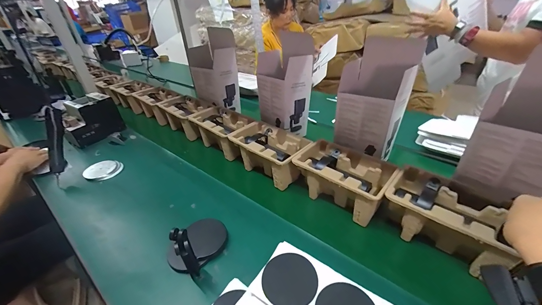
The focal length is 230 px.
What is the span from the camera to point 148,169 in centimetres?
76.8

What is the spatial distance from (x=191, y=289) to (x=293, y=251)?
0.686ft

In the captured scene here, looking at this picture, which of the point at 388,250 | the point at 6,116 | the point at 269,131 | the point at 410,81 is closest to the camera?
the point at 388,250

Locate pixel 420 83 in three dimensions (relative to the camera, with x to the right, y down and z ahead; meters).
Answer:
(0.973, -0.450, 1.497)

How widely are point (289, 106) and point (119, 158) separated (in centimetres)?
62.9

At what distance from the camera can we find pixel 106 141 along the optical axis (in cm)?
90.0

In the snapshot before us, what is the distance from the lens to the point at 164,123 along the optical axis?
1.033 m

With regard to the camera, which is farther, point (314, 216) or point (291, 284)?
point (314, 216)

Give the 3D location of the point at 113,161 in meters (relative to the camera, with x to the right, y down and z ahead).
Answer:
(-0.539, 0.032, 0.786)

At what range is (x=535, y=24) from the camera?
69.2 centimetres

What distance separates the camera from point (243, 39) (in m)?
2.261

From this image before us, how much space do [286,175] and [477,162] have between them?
43.1cm

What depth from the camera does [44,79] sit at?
149.2 cm

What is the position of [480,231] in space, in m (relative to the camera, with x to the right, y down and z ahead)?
(0.364, 0.137, 0.399)

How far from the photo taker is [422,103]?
59.99 inches

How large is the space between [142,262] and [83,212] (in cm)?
26.3

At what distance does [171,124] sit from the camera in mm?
979

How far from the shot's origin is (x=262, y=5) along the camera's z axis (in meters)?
1.945

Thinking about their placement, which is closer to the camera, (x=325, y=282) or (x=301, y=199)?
(x=325, y=282)

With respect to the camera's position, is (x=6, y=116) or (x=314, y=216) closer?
(x=314, y=216)

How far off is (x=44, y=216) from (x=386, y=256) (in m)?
1.167

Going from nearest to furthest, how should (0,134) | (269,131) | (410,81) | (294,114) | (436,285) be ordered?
1. (436,285)
2. (410,81)
3. (269,131)
4. (294,114)
5. (0,134)

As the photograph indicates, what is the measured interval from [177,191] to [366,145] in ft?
1.877
